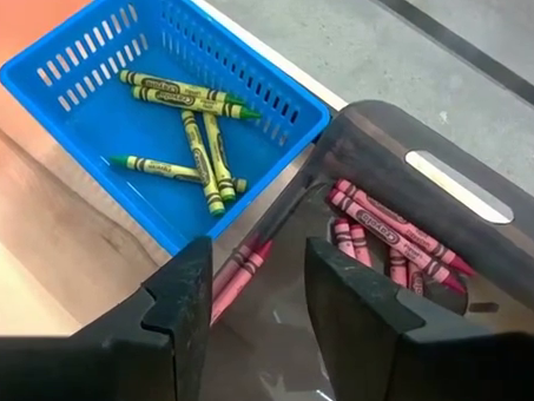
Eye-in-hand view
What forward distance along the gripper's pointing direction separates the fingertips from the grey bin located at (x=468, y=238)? About 9.5 cm.
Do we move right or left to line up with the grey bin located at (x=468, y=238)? Right.
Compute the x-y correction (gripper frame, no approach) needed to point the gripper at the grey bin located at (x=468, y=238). 12.2 cm to the right, then 4.3 cm down.
